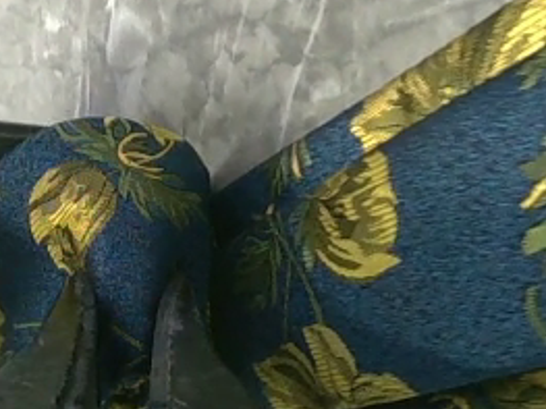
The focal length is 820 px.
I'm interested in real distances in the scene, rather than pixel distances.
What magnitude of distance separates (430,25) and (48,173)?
6.9 cm

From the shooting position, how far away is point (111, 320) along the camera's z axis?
12.6 cm

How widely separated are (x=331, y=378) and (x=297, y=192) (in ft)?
0.10

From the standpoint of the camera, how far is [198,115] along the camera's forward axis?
174mm

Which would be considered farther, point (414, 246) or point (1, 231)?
point (1, 231)

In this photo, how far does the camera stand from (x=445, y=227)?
0.11 metres

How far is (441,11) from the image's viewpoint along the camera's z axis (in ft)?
0.38

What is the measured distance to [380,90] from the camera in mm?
121

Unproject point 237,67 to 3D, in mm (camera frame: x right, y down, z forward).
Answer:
(-7, -27, 159)

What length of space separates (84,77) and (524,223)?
150mm

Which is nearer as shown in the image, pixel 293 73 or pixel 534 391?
pixel 534 391

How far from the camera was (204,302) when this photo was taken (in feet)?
0.48

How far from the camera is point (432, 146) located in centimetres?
10.9

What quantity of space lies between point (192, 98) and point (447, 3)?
0.07 meters

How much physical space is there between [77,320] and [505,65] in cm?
6.7

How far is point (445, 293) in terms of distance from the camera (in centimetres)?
11.0

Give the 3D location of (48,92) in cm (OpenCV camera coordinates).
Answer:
(-6.9, -3.5, 24.5)

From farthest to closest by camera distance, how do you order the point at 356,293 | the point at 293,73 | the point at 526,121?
the point at 293,73, the point at 356,293, the point at 526,121

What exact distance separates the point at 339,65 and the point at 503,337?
53mm

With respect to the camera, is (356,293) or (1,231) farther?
(1,231)

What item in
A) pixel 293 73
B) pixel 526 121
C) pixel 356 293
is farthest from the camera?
pixel 293 73

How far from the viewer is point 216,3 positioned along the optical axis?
6.32 inches

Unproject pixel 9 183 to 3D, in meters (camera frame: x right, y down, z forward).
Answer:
(-0.049, -0.004, 0.146)
